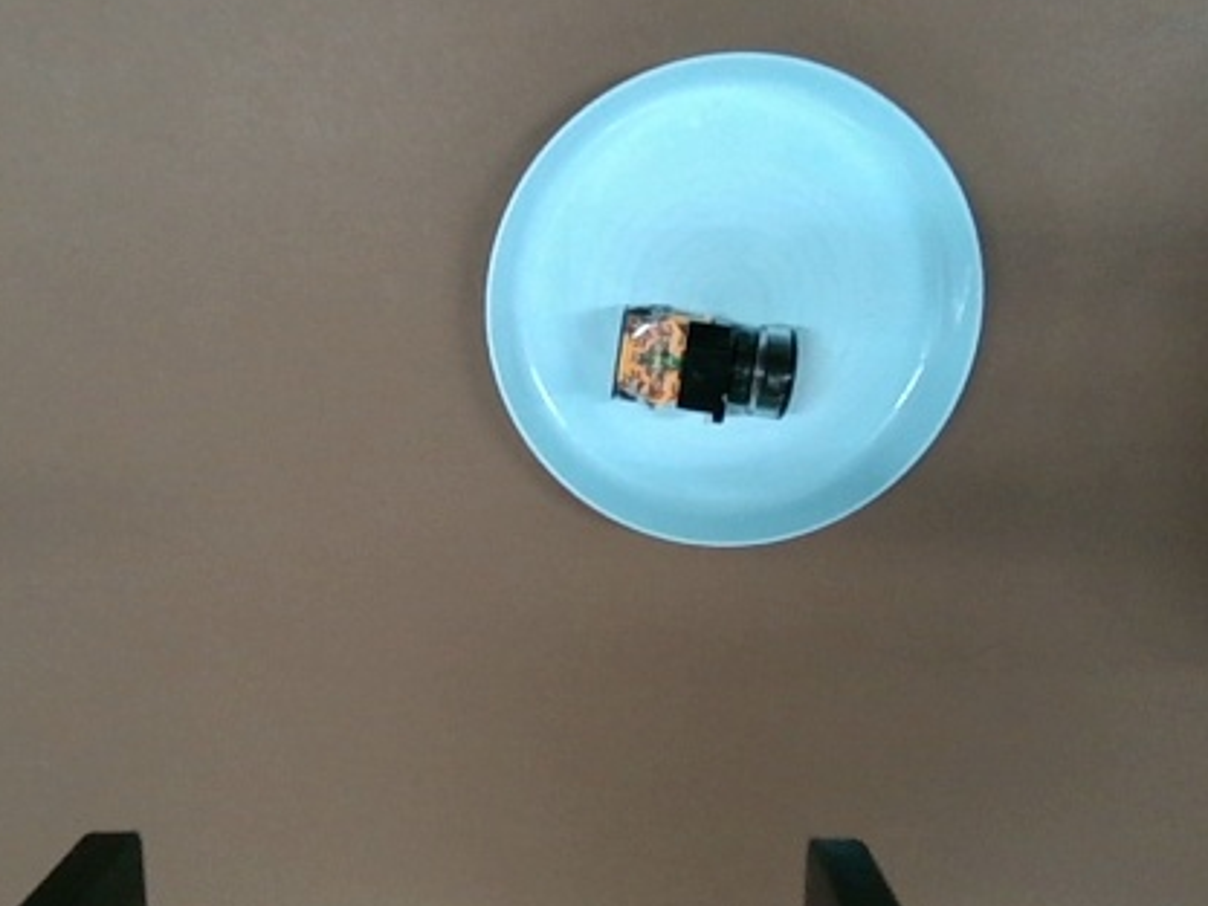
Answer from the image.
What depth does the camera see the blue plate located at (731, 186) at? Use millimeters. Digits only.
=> 422
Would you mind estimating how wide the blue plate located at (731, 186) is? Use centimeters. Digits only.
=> 18.5
